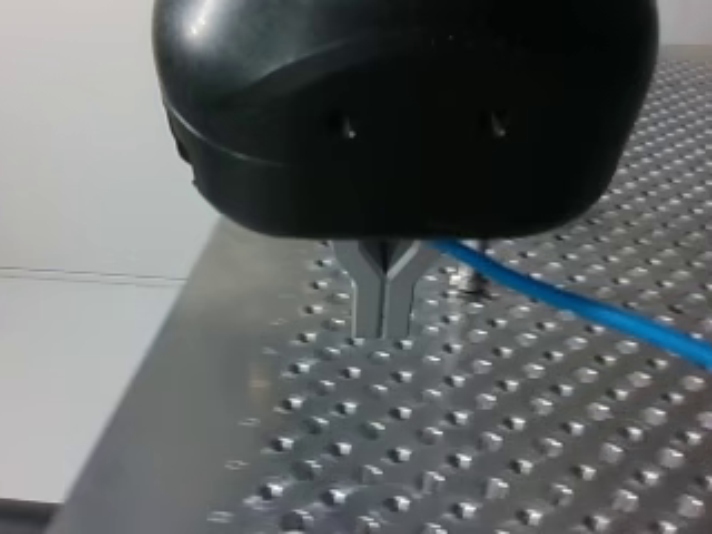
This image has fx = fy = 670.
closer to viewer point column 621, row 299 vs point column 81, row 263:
Point column 621, row 299.
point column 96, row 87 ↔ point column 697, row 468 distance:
1.26 meters.
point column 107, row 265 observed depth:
1.47 meters.
